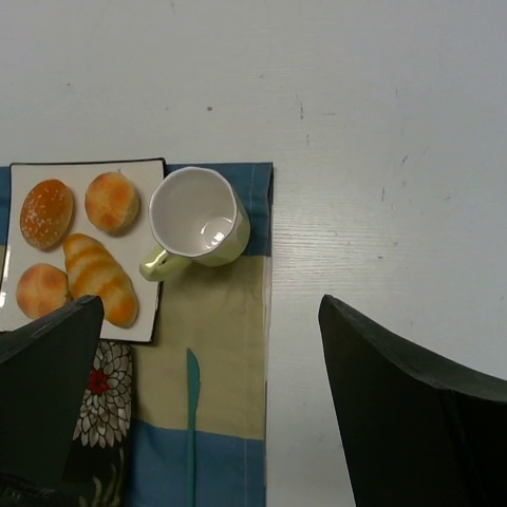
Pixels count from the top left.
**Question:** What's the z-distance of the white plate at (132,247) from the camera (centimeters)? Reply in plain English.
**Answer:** Relative to the camera, the white plate at (132,247) sits at a depth of 48.5 centimeters.

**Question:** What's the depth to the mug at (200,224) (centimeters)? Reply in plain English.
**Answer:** From the viewpoint of this photo, the mug at (200,224) is 45.8 centimeters away.

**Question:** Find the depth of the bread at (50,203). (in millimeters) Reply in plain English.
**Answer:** From the viewpoint of this photo, the bread at (50,203) is 478 millimeters away.

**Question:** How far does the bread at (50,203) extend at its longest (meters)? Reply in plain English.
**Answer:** The estimated length of the bread at (50,203) is 0.083 meters.

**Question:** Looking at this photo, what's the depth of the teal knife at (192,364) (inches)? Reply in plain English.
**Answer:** The z-distance from the camera to the teal knife at (192,364) is 17.8 inches.

